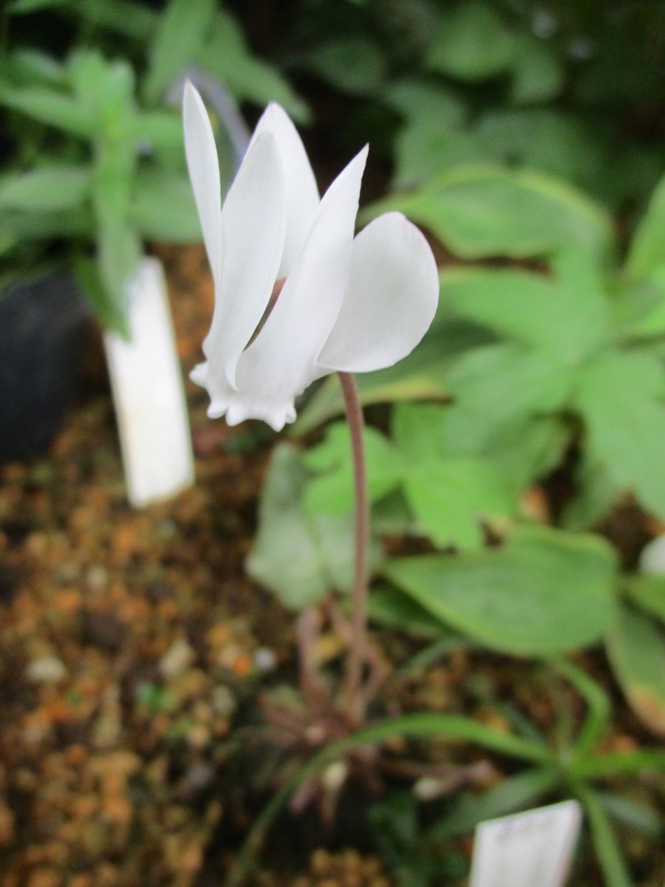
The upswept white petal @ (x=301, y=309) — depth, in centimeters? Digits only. 11.4
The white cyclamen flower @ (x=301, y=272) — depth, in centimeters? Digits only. 11.2
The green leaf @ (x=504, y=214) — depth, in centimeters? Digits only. 24.1
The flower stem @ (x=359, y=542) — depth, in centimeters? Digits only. 15.5
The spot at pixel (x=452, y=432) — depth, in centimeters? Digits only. 19.3
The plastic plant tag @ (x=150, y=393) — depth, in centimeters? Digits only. 21.9
